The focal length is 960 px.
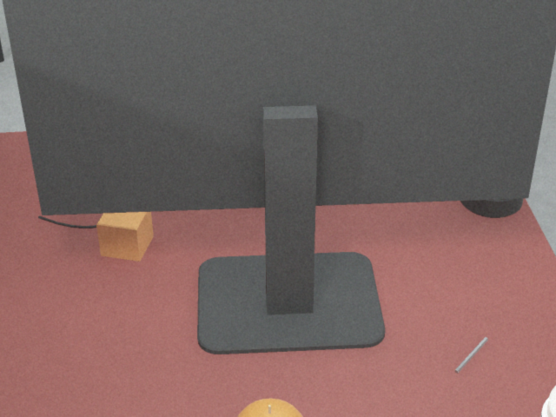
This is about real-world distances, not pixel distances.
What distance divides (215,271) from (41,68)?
1.192 feet

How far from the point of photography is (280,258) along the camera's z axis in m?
1.096

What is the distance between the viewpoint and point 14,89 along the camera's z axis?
2.840 meters

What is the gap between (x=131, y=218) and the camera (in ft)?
4.036

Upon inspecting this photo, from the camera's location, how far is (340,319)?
114.0 centimetres

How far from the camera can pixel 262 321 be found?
1137mm

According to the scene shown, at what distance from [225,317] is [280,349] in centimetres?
8.2

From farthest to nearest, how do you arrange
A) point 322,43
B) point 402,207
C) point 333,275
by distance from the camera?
point 402,207
point 333,275
point 322,43

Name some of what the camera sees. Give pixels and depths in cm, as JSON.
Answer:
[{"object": "monitor", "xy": [281, 130], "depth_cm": 99.6}, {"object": "cube", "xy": [125, 234], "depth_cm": 122.1}]

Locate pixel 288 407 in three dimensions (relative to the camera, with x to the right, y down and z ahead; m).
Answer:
(0.011, 0.198, 0.955)

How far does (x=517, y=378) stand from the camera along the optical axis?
3.525 feet

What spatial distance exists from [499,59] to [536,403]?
37.4 centimetres

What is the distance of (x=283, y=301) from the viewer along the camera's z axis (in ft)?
3.723

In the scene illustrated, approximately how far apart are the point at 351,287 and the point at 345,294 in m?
0.015

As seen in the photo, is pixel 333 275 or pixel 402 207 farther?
pixel 402 207

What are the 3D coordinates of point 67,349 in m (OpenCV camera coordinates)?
(-0.243, 0.163, 1.116)

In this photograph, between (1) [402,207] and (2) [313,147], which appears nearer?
(2) [313,147]

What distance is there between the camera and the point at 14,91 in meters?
2.828
